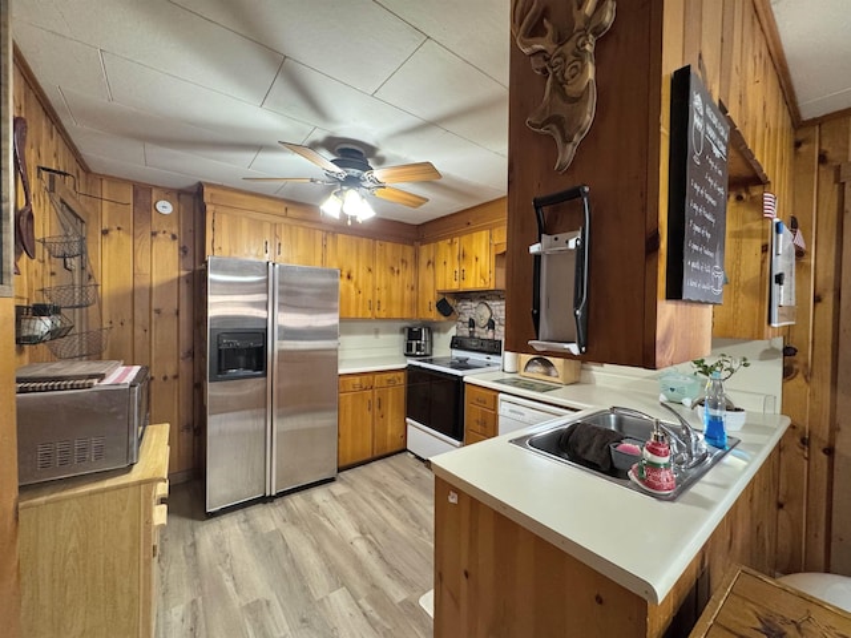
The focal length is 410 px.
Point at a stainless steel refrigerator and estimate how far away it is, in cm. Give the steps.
Location: (269, 379)
Edge pixels: (261, 496), (274, 265)
Size in pixels = √((274 − 261)² + (496 − 265)²) = 231 px
Actual size ≈ 151.2 cm
Depth = focal length × actual size / size in pixels = 410 × 151.2 / 231 = 268.4 cm
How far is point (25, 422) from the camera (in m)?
1.331
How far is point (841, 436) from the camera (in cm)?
181.8
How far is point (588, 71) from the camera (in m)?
0.972
